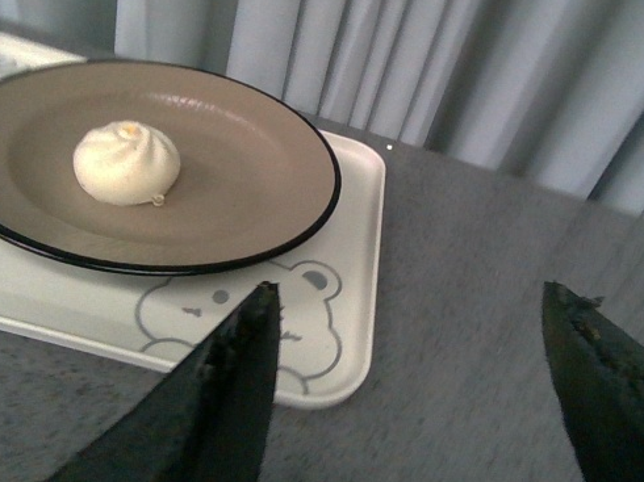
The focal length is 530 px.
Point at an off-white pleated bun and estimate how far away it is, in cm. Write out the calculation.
Pixel: (126, 160)
Endpoints: (125, 205), (128, 121)
Apparent size = sqrt((128 - 125)^2 + (205 - 121)^2) = 84 px
Actual size ≈ 5.0 cm
Distance = focal length * actual size / apparent size = 530 * 5.0 / 84 = 31.5 cm
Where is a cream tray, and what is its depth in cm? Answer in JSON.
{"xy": [347, 252], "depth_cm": 36.5}
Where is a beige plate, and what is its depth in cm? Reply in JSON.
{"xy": [242, 185], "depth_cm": 36.8}
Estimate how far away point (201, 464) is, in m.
0.062
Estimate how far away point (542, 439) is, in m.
0.285
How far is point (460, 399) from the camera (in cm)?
29.3
